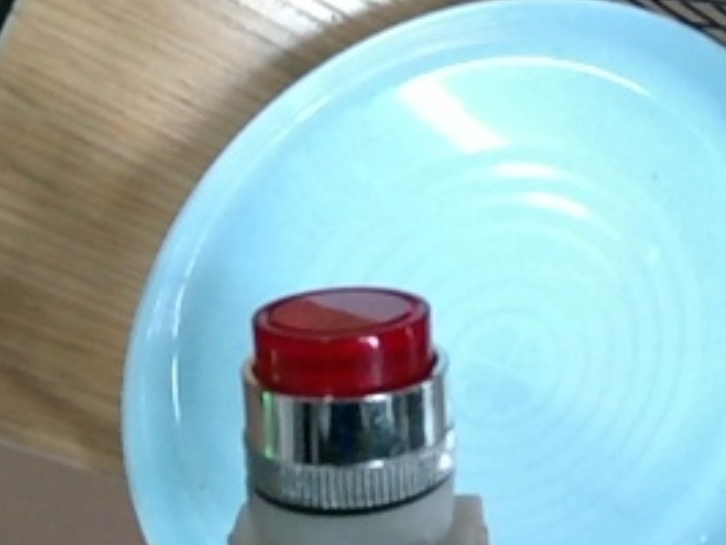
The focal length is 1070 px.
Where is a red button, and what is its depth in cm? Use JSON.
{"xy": [327, 340], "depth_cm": 12.6}
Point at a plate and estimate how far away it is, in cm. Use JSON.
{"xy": [615, 212], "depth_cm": 26.4}
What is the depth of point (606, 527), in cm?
29.2
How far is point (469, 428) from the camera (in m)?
0.272
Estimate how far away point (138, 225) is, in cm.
23.6
